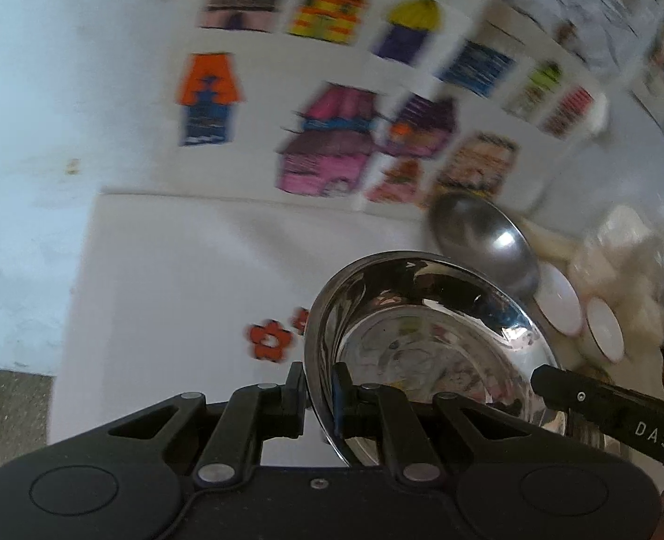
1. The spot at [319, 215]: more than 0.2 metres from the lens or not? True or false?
true
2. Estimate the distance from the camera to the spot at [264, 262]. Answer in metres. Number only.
0.268
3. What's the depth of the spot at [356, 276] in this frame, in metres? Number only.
0.176
